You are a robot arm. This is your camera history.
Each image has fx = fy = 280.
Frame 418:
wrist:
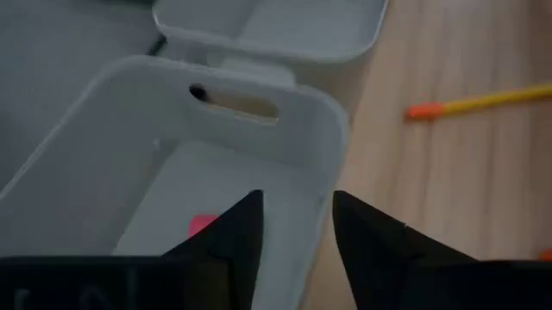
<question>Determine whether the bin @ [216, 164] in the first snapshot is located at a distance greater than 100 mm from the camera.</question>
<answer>Yes</answer>
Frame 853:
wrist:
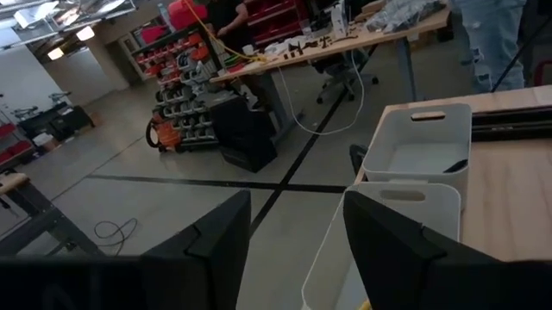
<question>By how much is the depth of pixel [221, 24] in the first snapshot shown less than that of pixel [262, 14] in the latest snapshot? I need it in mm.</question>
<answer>4086 mm</answer>
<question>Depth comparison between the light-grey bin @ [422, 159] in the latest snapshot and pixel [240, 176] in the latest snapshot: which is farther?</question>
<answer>Pixel [240, 176] in the latest snapshot</answer>
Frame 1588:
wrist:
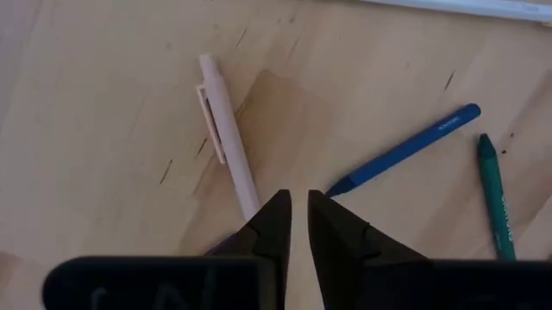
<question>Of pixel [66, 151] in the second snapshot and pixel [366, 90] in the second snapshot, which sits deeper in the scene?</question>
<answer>Pixel [66, 151] in the second snapshot</answer>
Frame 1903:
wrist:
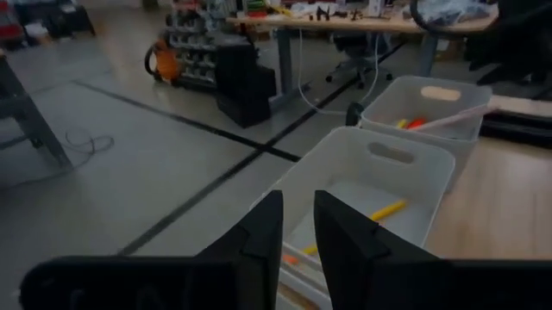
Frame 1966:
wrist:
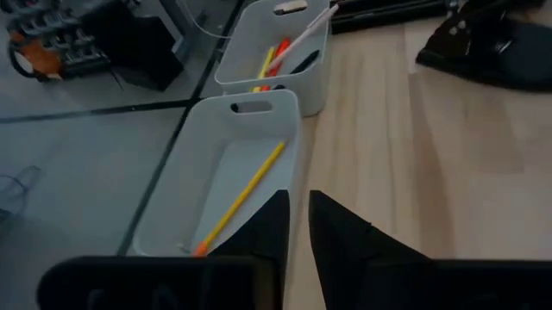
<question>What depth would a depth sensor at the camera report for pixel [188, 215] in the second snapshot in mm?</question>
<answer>2174 mm</answer>
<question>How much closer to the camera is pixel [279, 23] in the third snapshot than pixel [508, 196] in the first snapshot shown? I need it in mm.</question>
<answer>52 mm</answer>
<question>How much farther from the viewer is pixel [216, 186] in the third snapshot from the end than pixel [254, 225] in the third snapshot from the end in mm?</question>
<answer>65 mm</answer>
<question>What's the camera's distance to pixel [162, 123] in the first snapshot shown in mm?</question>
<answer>190 mm</answer>
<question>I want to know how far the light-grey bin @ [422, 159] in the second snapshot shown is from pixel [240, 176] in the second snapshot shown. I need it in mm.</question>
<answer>1976 mm</answer>
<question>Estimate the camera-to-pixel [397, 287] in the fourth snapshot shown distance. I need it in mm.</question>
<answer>49 mm</answer>
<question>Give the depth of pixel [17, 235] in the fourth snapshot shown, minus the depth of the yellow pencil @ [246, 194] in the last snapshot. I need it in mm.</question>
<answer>1164 mm</answer>
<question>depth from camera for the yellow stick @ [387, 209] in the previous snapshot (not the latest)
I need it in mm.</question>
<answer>327 mm</answer>
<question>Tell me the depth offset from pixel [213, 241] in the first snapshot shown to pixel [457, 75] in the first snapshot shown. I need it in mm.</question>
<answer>161 mm</answer>
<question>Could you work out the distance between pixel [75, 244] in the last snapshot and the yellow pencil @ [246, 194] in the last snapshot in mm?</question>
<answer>1675 mm</answer>
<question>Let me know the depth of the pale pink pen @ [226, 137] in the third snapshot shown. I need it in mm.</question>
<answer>133 mm</answer>
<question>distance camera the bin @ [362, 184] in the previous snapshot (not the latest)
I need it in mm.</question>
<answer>374 mm</answer>
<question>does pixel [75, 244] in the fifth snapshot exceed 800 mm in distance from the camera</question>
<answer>Yes</answer>
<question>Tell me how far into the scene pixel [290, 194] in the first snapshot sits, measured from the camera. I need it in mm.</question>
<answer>191 mm</answer>
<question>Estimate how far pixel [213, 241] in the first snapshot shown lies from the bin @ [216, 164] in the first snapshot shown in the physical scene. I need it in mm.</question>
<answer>146 mm</answer>
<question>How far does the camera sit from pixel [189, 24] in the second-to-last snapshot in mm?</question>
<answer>2593 mm</answer>
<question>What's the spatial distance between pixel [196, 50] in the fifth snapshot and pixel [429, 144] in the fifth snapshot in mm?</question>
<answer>2309 mm</answer>
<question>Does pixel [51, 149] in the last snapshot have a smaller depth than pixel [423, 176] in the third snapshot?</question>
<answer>No</answer>
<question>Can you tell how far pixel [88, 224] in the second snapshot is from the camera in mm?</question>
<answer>2679 mm</answer>
